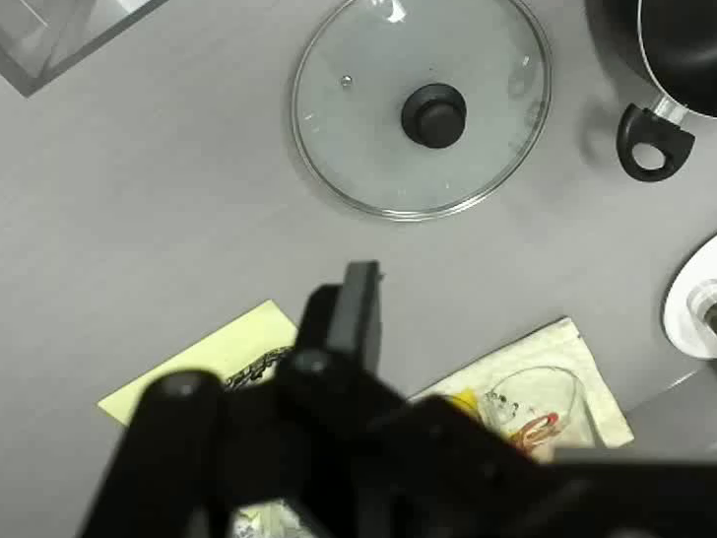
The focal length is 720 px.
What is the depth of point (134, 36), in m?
0.57
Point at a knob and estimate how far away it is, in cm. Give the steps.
Position in the image: (434, 108)
Endpoints: (433, 83), (433, 148)
Size in pixels = 148 - 83 = 65 px
Actual size: about 5.9 cm
Depth = focal length * actual size / size in pixels = 720 * 5.9 / 65 = 65.4 cm
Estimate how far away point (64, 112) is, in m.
0.59
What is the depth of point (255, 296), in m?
0.74
